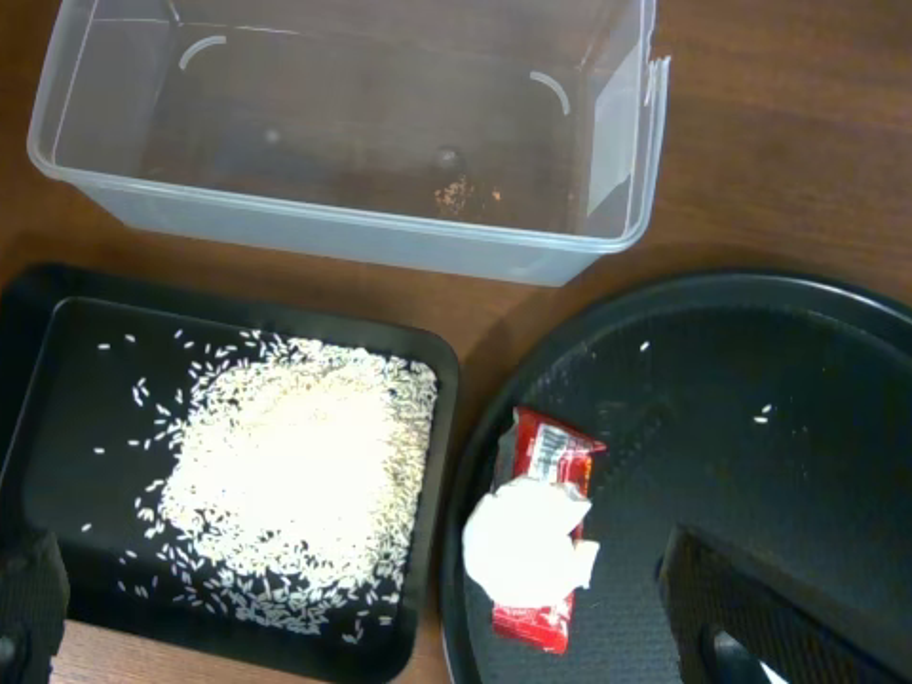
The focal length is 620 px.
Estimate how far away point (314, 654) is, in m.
0.338
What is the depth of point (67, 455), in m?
0.375
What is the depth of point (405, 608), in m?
0.340
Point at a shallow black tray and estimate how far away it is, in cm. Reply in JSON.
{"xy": [27, 481], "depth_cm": 37.2}
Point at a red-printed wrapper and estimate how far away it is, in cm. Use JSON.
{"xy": [546, 453], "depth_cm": 32.7}
